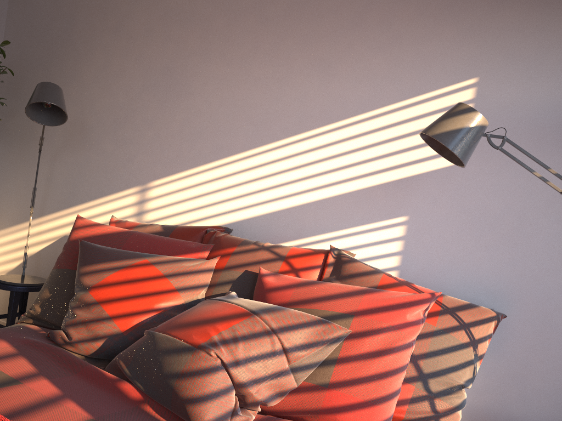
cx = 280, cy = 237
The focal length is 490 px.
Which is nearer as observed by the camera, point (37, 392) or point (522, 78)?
point (37, 392)

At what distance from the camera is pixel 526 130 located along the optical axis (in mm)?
2034

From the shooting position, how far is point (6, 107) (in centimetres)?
349

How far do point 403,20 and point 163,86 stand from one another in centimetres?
141

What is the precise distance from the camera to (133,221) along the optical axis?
2950 mm

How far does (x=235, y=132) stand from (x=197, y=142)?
26cm

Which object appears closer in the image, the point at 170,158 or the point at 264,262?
the point at 264,262

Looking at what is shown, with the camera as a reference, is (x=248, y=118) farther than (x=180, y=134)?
No

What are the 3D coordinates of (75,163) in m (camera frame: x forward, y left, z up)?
(3.18, 1.34, 0.49)

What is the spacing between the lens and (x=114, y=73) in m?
3.05

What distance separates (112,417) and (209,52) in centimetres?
209

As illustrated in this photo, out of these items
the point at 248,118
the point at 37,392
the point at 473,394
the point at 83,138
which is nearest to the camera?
the point at 37,392

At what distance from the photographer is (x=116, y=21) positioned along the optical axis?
305cm

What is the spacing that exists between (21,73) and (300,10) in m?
2.14

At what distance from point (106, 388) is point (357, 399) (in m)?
0.78

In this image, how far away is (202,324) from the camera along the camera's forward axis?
1551 millimetres

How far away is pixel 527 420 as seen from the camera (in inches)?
79.0

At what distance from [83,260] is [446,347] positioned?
1504mm

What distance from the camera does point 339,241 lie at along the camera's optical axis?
7.80ft

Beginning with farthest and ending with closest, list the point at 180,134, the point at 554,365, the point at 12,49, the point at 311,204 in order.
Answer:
the point at 12,49, the point at 180,134, the point at 311,204, the point at 554,365

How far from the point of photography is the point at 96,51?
3.12m

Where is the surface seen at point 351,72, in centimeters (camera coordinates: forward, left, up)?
(237, -34, 81)

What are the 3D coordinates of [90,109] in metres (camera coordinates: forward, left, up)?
(3.13, 1.23, 0.82)
